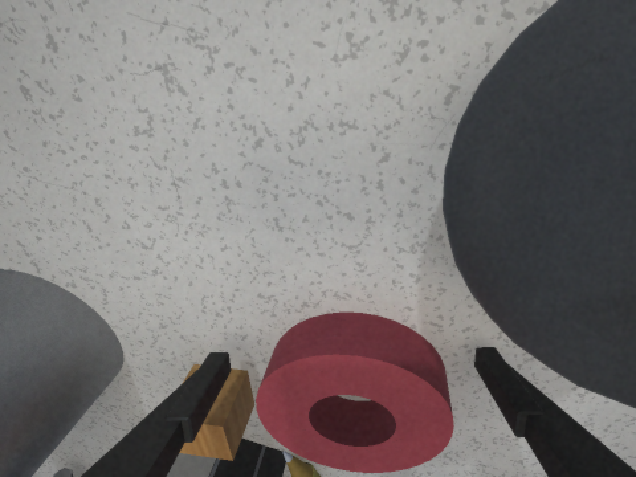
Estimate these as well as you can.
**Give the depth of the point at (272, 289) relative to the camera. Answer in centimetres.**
11.9

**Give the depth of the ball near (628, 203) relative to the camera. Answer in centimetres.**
2.7

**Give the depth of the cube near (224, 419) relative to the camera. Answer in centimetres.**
12.7

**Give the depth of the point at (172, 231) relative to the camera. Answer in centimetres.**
11.4

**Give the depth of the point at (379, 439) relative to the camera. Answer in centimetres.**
12.4

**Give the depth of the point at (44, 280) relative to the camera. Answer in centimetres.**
13.8

